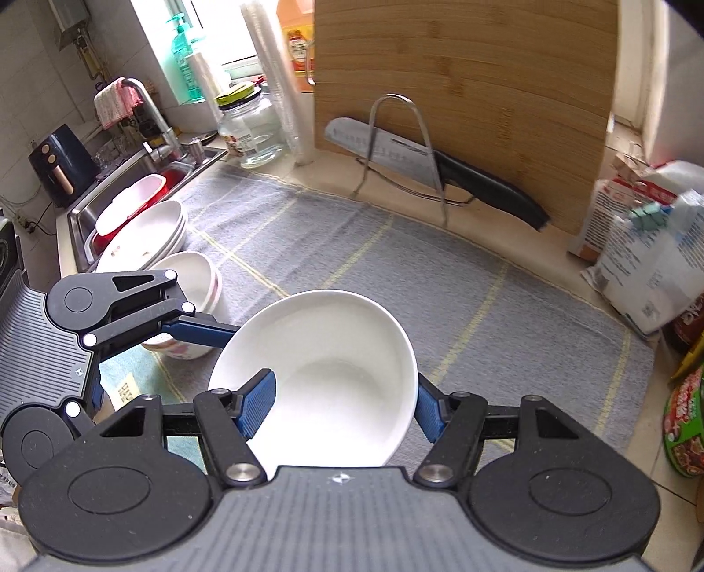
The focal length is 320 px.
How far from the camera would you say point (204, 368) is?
31.3cm

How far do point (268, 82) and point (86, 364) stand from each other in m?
0.461

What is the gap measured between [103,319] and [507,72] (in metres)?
0.354

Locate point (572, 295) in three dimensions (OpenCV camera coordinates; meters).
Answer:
(0.223, -0.006, 0.257)

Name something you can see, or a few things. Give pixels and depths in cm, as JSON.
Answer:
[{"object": "cleaver", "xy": [422, 159], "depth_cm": 31.0}, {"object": "sink", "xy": [110, 192], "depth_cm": 91.4}, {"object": "bowl", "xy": [334, 378], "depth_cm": 16.1}, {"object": "jar", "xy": [253, 128], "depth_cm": 49.4}, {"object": "bamboo cutting board", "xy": [466, 88], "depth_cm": 24.5}]

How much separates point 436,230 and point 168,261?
300mm

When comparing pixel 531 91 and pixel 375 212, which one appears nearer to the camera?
pixel 531 91

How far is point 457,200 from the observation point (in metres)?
0.312

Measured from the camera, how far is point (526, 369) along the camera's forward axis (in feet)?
0.771

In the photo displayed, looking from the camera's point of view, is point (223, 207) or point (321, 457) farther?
point (223, 207)

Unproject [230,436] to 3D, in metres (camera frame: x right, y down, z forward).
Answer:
(-0.026, 0.032, 0.068)

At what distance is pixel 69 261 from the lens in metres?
0.604

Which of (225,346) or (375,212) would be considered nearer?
(225,346)

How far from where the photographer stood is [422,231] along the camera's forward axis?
1.150 feet

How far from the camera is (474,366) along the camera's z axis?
250mm

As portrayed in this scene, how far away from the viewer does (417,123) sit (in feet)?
0.975

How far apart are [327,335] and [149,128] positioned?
1.160 meters

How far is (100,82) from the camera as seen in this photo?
97.4 centimetres
